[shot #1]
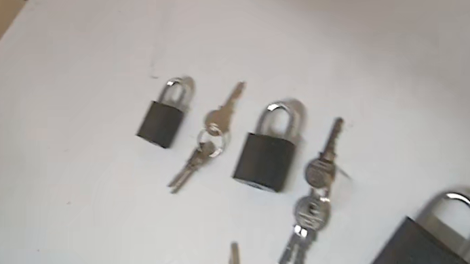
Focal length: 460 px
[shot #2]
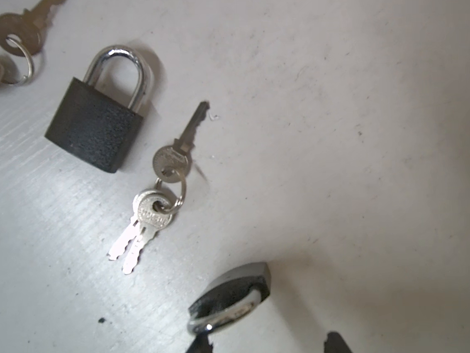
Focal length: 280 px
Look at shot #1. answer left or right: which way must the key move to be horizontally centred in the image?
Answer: left
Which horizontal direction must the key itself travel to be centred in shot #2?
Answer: right
